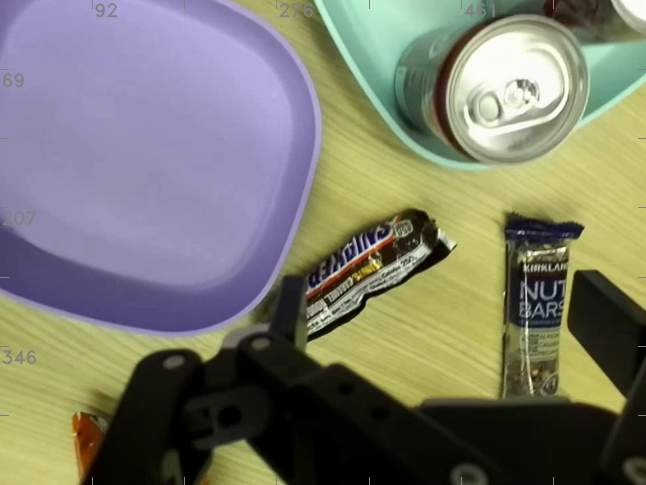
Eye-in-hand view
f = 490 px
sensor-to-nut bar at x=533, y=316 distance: 30.7 cm
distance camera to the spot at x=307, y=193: 26.5 cm
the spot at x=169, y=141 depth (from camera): 27.6 cm
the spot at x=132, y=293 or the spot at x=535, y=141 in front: The spot at x=535, y=141
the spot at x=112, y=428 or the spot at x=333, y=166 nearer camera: The spot at x=112, y=428
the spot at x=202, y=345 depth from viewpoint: 31.6 cm
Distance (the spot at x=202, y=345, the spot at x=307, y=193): 12.4 cm
